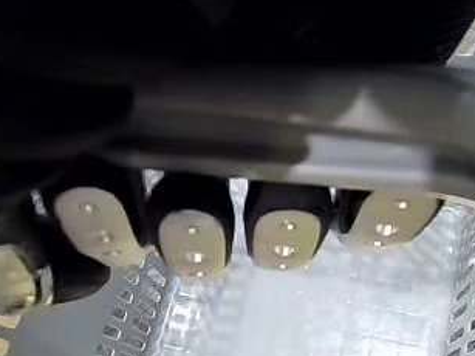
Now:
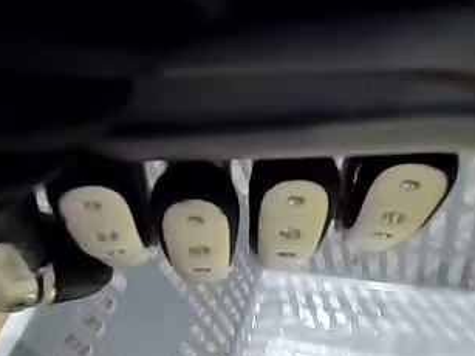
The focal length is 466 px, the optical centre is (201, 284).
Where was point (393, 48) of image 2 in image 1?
moved
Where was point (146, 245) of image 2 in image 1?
on the gripper
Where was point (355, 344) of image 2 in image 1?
hidden
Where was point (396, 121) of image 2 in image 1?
on the gripper
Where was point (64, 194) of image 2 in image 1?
on the gripper
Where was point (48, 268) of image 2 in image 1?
on the gripper
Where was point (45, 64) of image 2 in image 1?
on the gripper
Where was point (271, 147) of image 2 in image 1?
on the gripper
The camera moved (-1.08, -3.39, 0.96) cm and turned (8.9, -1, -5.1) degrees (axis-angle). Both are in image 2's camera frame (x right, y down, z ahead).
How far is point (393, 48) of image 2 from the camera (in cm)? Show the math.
In image 1: it moved, so can't triangulate
Depth by eye: about 5.6 cm
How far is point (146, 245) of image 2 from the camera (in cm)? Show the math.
In image 1: it moves with the camera, so can't triangulate
Depth by eye: about 9.5 cm
